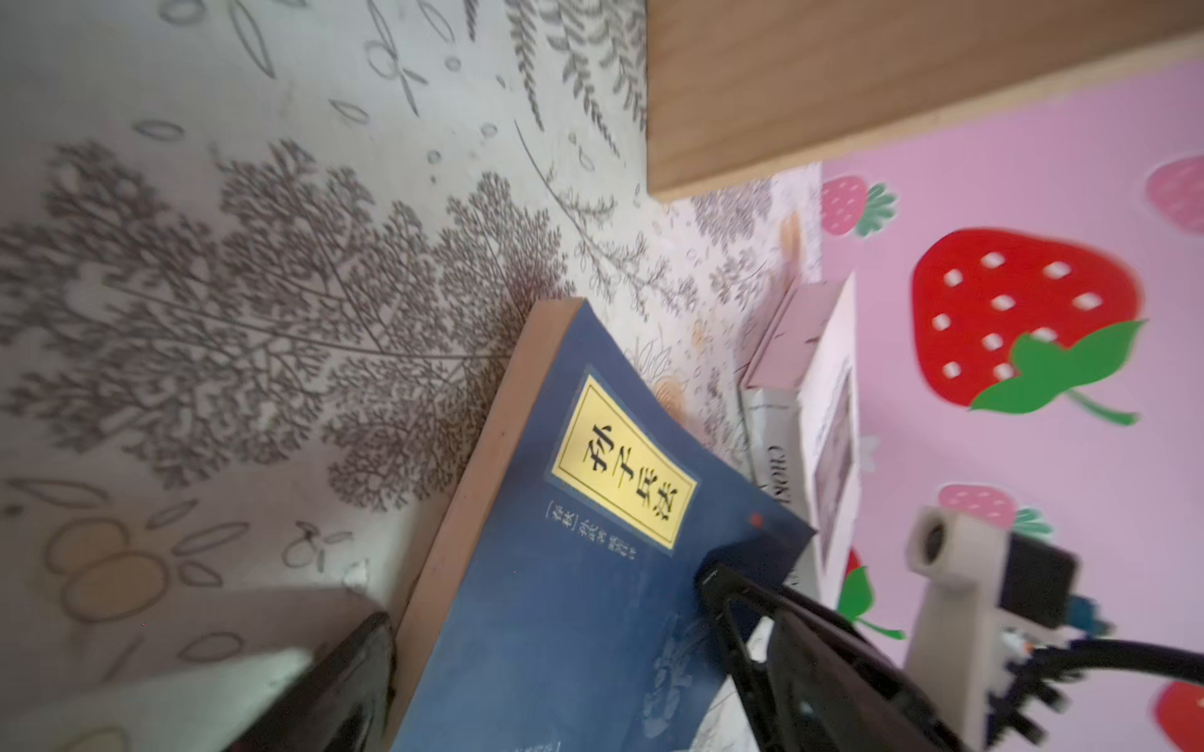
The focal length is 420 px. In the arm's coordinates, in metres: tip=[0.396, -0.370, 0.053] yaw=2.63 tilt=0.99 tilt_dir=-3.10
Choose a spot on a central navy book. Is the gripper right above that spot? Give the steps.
Central navy book: at (558, 646)
Going straight down, the gripper lands at: (502, 604)
Offset right in the image ≈ 0.023 m
Offset up in the image ≈ -0.021 m
Image right, in the arm's axes = (cos(yaw), sin(yaw)) = (cos(2.63), sin(2.63)) = (-0.872, 0.490)
Image up, in the arm's axes = (-sin(yaw), cos(yaw)) = (-0.490, -0.872)
Move = offset right × image right + offset up × image up = 0.023 × (-0.872, 0.490) + (-0.021) × (-0.490, -0.872) = (-0.010, 0.030) m
Target = tip + move = (0.396, -0.370) + (-0.010, 0.030) = (0.386, -0.340) m
Distance to move = √((-0.010)² + 0.030²) = 0.032 m
Lined up (within 0.02 m)? 0.032 ≥ 0.02, so no
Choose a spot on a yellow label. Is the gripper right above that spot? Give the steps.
Yellow label: at (612, 463)
Going straight down, the gripper lands at: (502, 604)
Offset right in the image ≈ 0.043 m
Offset up in the image ≈ 0.029 m
Image right, in the arm's axes = (cos(yaw), sin(yaw)) = (cos(2.63), sin(2.63)) = (-0.872, 0.490)
Image up, in the arm's axes = (-sin(yaw), cos(yaw)) = (-0.490, -0.872)
Move = offset right × image right + offset up × image up = 0.043 × (-0.872, 0.490) + 0.029 × (-0.490, -0.872) = (-0.052, -0.004) m
Target = tip + move = (0.396, -0.370) + (-0.052, -0.004) = (0.344, -0.374) m
Distance to move = √((-0.052)² + (-0.004)²) = 0.052 m
Lined up (within 0.02 m)? 0.052 ≥ 0.02, so no
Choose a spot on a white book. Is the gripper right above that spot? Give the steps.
White book: at (800, 377)
Going straight down, the gripper lands at: (502, 604)
Offset right in the image ≈ 0.221 m
Offset up in the image ≈ 0.058 m
Image right, in the arm's axes = (cos(yaw), sin(yaw)) = (cos(2.63), sin(2.63)) = (-0.872, 0.490)
Image up, in the arm's axes = (-sin(yaw), cos(yaw)) = (-0.490, -0.872)
Move = offset right × image right + offset up × image up = 0.221 × (-0.872, 0.490) + 0.058 × (-0.490, -0.872) = (-0.221, 0.058) m
Target = tip + move = (0.396, -0.370) + (-0.221, 0.058) = (0.175, -0.312) m
Distance to move = √((-0.221)² + 0.058²) = 0.228 m
Lined up (within 0.02 m)? 0.228 ≥ 0.02, so no
